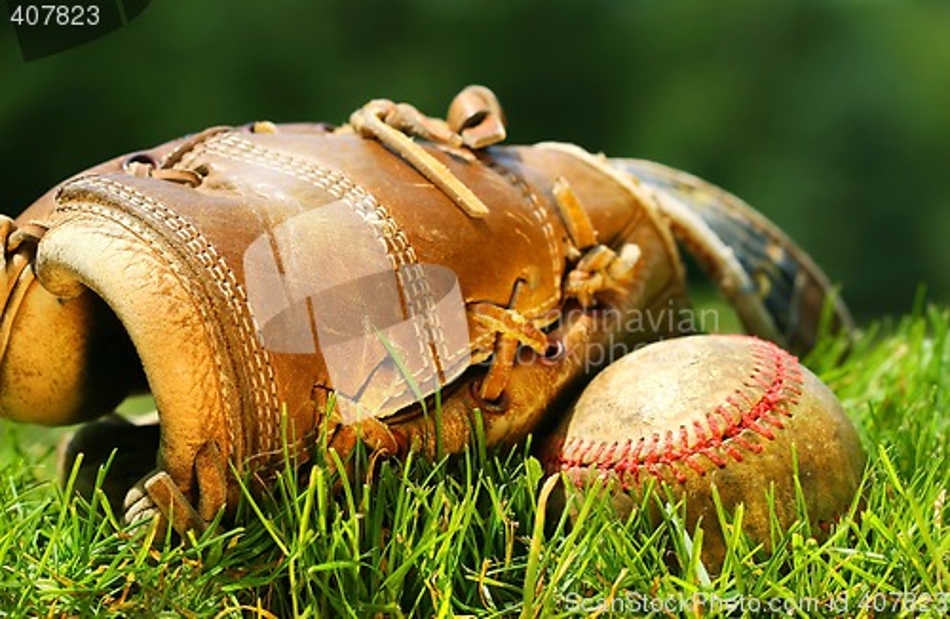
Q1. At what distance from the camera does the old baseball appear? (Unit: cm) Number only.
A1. 41.6

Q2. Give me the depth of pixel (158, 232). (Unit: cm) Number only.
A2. 39.5

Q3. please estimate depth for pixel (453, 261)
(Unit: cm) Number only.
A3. 43.4

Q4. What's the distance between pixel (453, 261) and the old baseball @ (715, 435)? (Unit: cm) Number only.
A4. 7.5

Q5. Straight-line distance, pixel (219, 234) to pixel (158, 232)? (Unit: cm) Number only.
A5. 1.5

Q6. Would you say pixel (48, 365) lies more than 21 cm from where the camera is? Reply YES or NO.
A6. YES.

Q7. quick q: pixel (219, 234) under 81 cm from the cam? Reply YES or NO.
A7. YES.

